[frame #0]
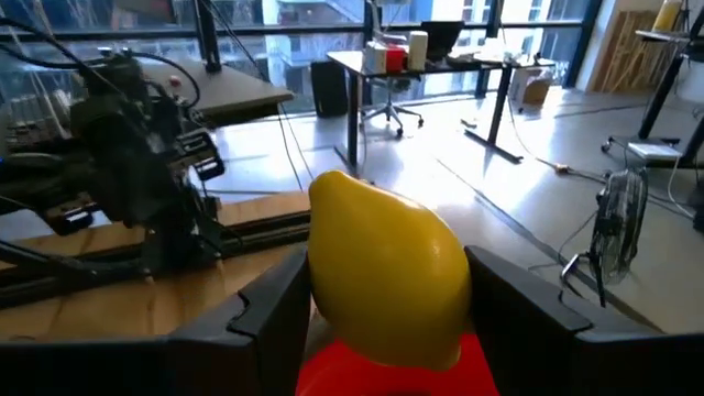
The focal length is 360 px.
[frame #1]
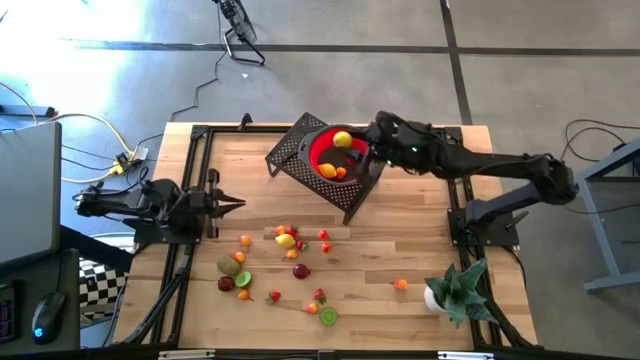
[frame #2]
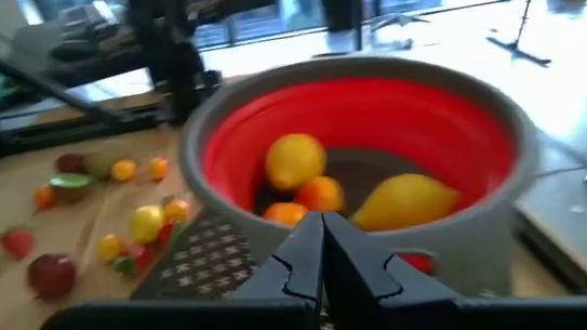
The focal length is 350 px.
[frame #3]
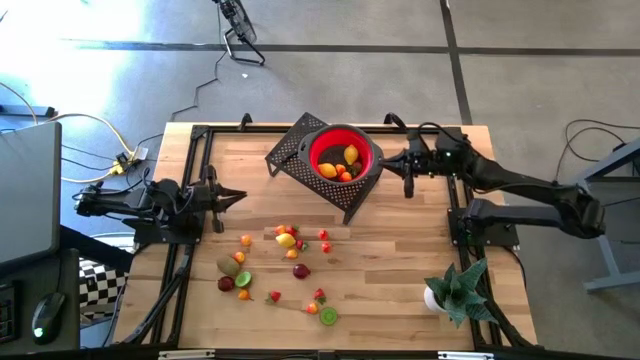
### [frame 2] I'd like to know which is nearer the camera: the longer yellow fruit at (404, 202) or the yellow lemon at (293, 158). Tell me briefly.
Should be the longer yellow fruit.

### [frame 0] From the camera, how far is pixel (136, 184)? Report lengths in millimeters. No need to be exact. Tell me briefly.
Its depth is about 354 millimeters.

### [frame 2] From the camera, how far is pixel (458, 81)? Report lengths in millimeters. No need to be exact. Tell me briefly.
It's about 238 millimeters away.

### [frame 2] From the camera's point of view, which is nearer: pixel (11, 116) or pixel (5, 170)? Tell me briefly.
Pixel (5, 170).

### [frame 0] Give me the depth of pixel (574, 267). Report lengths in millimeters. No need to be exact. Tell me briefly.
Approximately 1828 millimeters.

